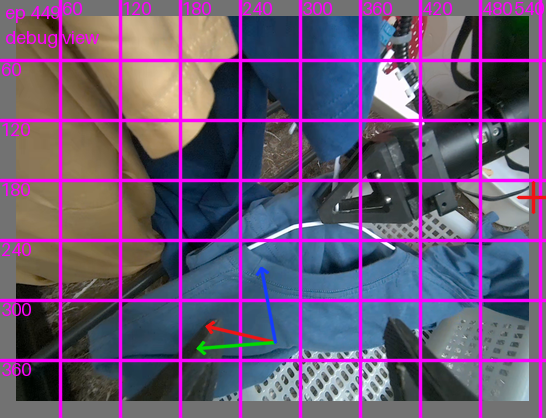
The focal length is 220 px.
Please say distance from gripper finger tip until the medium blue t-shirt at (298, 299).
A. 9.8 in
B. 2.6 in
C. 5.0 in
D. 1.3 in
C.
